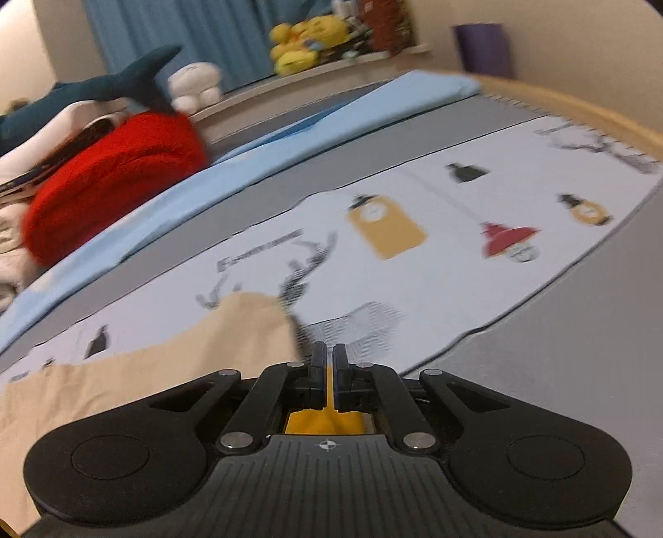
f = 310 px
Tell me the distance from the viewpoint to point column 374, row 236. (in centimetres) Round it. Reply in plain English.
Maybe 35 centimeters.
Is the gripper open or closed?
Nearly closed
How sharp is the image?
The image is somewhat soft and grainy, with fine details smeared.
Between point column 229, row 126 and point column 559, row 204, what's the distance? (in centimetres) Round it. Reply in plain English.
I'd say 108 centimeters.
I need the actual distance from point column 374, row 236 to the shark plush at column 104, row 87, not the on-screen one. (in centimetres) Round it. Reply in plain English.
About 87 centimeters, straight-line.
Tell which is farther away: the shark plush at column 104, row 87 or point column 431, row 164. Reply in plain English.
The shark plush at column 104, row 87 is the farther one.
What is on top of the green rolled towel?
The fluffy rolled or folded item at the left is red, not green, and nothing is clearly resting on it.
